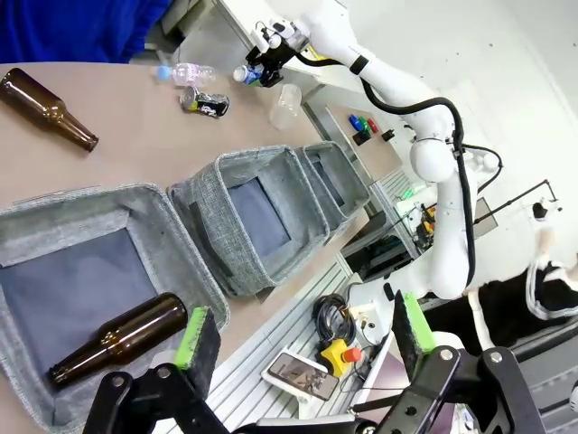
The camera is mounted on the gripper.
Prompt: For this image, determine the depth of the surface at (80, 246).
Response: approximately 37 centimeters

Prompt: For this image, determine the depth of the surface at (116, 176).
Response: approximately 46 centimeters

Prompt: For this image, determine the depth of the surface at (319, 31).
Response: approximately 71 centimeters

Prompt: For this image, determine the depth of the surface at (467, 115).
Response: approximately 273 centimeters

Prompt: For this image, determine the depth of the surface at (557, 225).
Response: approximately 254 centimeters

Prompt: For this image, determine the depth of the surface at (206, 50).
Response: approximately 206 centimeters

